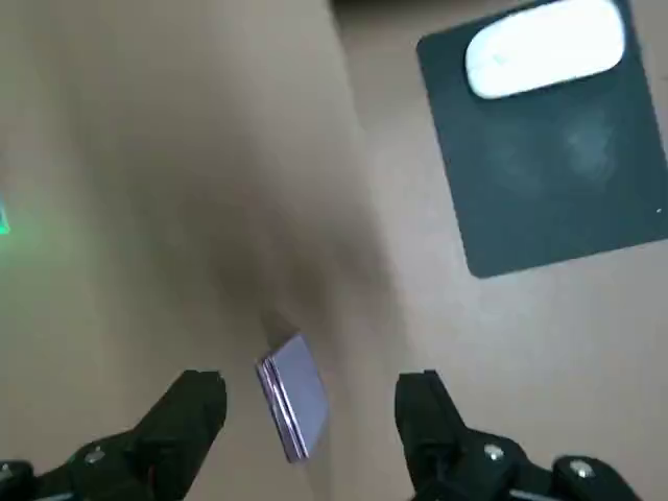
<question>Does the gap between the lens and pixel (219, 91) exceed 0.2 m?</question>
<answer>Yes.</answer>
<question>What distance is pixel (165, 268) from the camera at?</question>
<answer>0.379 m.</answer>
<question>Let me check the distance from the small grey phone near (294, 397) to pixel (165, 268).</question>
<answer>0.182 m.</answer>
